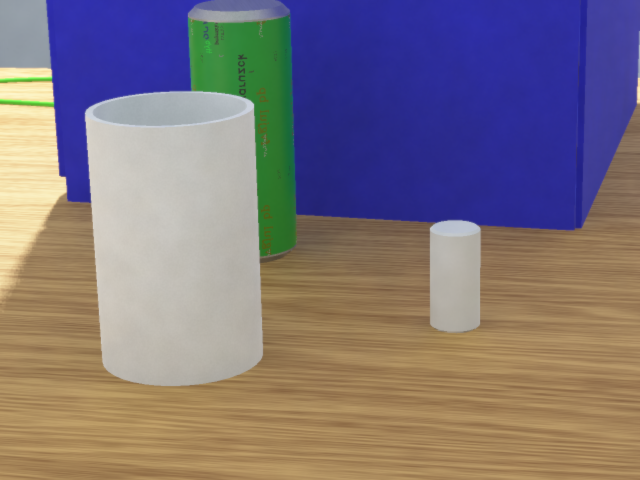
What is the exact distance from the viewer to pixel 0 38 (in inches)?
177.36

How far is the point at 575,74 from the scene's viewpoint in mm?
847

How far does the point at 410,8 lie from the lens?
2.828 feet

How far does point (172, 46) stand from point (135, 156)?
0.278 m

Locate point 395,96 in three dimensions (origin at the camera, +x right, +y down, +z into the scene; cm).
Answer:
(4.2, -8.1, 87.9)

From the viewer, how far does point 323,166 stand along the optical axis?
90.3 centimetres

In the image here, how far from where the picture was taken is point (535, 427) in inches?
24.37

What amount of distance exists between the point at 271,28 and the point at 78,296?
0.547ft

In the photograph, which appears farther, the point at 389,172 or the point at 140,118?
the point at 389,172

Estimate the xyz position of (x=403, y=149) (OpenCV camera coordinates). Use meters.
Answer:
(0.047, -0.051, 0.887)

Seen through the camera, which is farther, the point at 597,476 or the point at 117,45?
the point at 117,45

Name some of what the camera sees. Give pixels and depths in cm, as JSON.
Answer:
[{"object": "mug", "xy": [176, 236], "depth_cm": 65.0}]

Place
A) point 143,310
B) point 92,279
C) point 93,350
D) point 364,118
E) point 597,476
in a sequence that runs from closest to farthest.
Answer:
1. point 597,476
2. point 143,310
3. point 93,350
4. point 92,279
5. point 364,118

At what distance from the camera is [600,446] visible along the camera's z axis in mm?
601

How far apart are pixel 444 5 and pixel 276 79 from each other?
0.375ft

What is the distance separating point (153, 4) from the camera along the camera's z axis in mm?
904

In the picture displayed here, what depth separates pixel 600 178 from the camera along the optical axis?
0.958 m

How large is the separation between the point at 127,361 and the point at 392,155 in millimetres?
269
